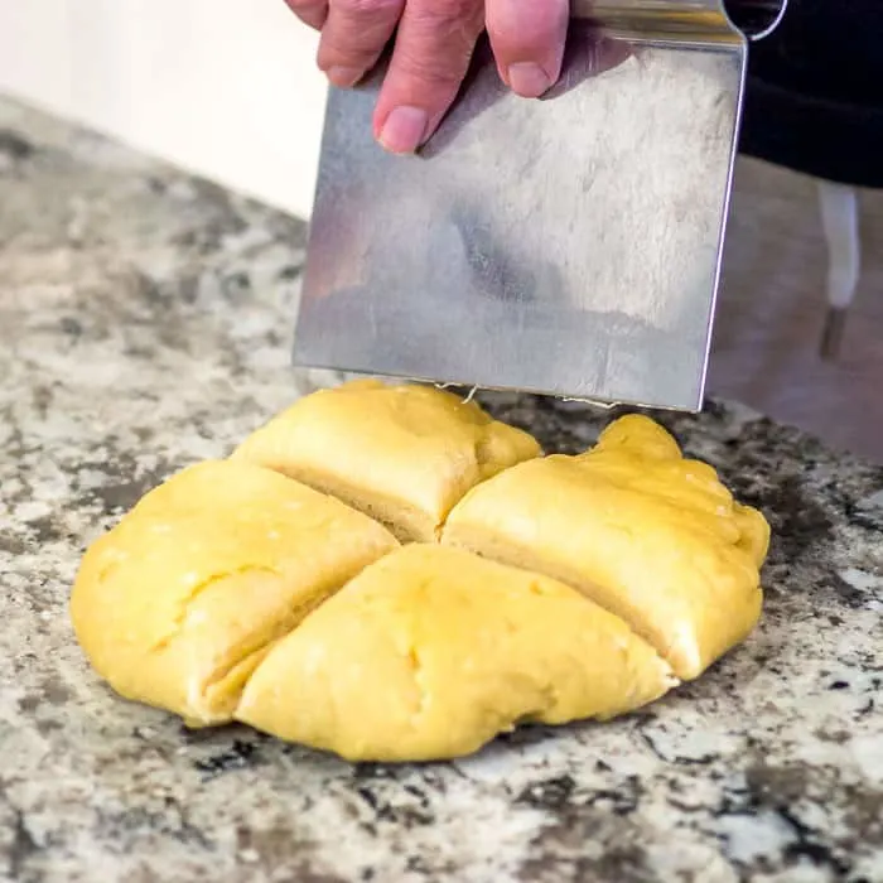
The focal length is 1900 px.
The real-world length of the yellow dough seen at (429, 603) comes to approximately 0.200 metres.
